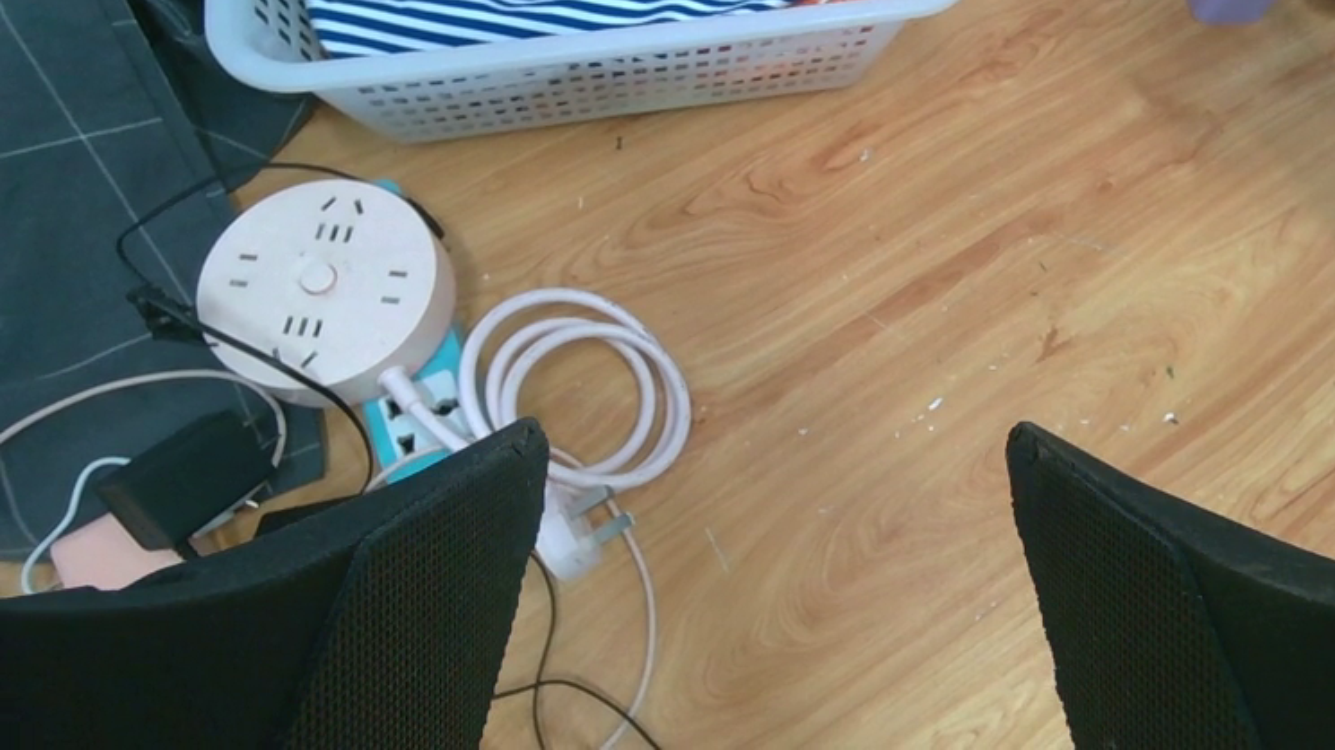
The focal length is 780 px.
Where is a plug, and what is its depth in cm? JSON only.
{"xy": [567, 544], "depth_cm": 31.3}
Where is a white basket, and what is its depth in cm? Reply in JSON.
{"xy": [562, 78], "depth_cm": 37.1}
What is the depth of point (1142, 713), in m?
0.089
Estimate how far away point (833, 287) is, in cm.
41.9
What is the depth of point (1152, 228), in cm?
44.9
